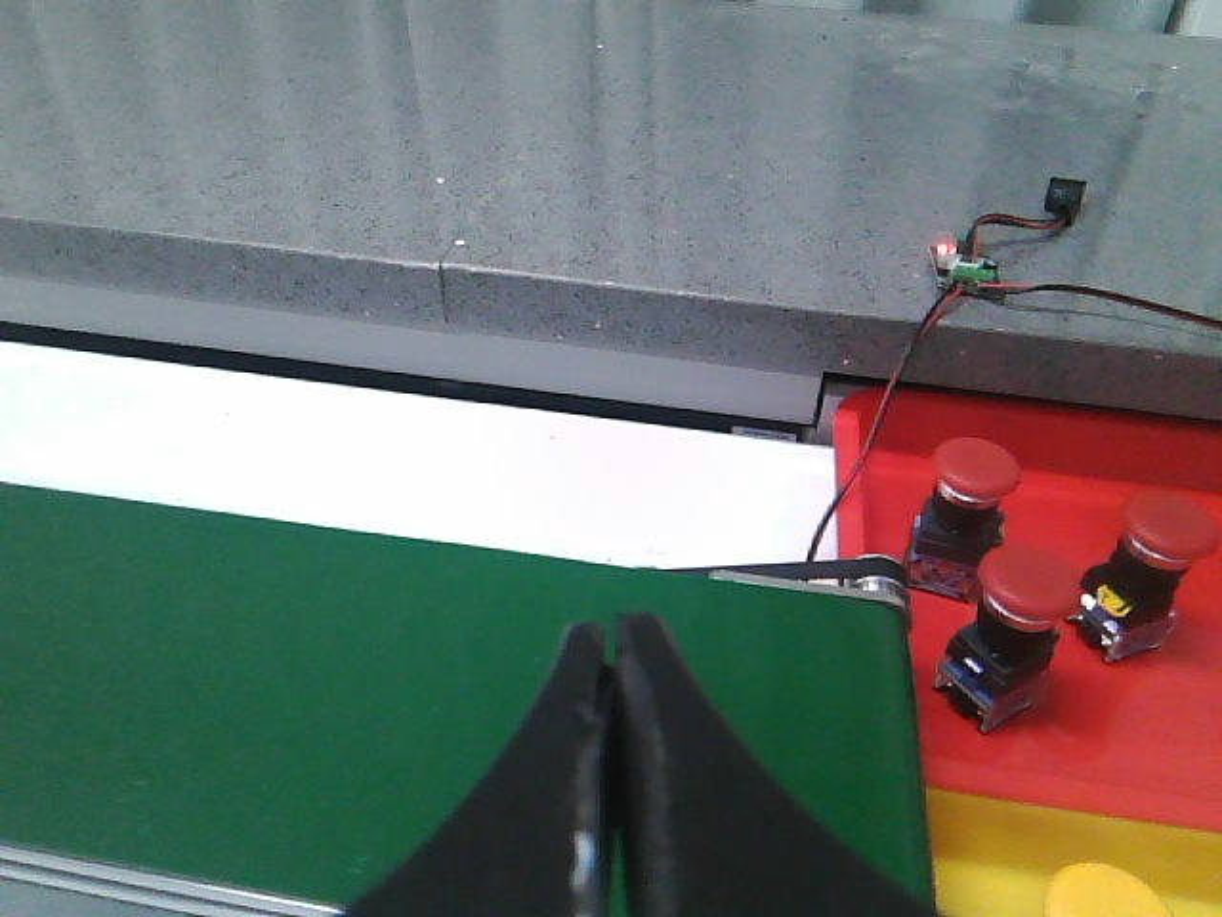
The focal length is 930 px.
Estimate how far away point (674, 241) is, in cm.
54.7
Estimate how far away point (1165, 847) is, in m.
0.34
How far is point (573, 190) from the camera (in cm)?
59.7
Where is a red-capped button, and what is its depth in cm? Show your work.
Location: (1033, 587)
Edge pixels: (982, 587), (1079, 587)
Span in pixels = 1079 - 982 = 97 px
Physical span ≈ 3.6 cm
Depth = focal length × physical span / span in pixels = 930 × 3.6 / 97 = 34.5 cm
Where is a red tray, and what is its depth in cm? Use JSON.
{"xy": [1121, 744], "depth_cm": 39.7}
